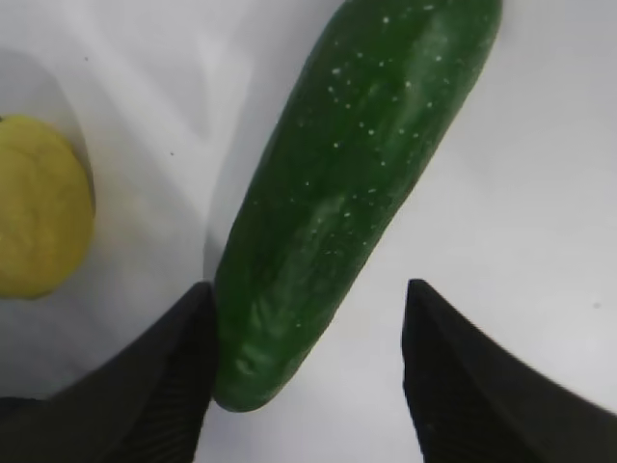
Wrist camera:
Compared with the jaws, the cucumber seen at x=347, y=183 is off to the right.
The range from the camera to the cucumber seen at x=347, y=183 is 0.127m.
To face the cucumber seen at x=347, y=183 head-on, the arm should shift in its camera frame up.
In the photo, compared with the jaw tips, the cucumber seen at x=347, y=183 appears higher.
